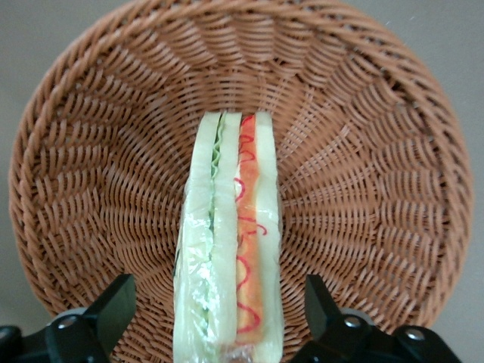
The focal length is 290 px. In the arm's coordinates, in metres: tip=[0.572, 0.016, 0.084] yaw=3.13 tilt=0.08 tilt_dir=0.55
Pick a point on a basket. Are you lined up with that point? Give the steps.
Basket: at (377, 190)
Spot straight below the gripper: (222, 279)
Error right in the image ≈ 0.108 m
Error up in the image ≈ 0.036 m
Image right, in the arm's axes = (cos(yaw), sin(yaw)) = (cos(3.13), sin(3.13)) = (-1.000, 0.012)
Image up, in the arm's axes = (-sin(yaw), cos(yaw)) = (-0.012, -1.000)
Move = error right × image right + error up × image up = 0.108 × (-1.000, 0.012) + 0.036 × (-0.012, -1.000) = (-0.108, -0.035) m
Goal = tip + move = (0.572, 0.016) + (-0.108, -0.035) = (0.464, -0.019) m
Length of the move = √((-0.108)² + (-0.035)²) = 0.114 m
Lined up (within 0.02 m)? 0.114 ≥ 0.02, so no
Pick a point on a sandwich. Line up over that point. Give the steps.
Sandwich: at (231, 227)
Spot straight below the gripper: (222, 279)
Error right in the image ≈ 0.006 m
Error up in the image ≈ 0.034 m
Image right, in the arm's axes = (cos(yaw), sin(yaw)) = (cos(3.13), sin(3.13)) = (-1.000, 0.012)
Image up, in the arm's axes = (-sin(yaw), cos(yaw)) = (-0.012, -1.000)
Move = error right × image right + error up × image up = 0.006 × (-1.000, 0.012) + 0.034 × (-0.012, -1.000) = (-0.006, -0.034) m
Goal = tip + move = (0.572, 0.016) + (-0.006, -0.034) = (0.566, -0.018) m
Length of the move = √((-0.006)² + (-0.034)²) = 0.035 m
Lined up before the move (within 0.02 m)? 0.035 ≥ 0.02, so no
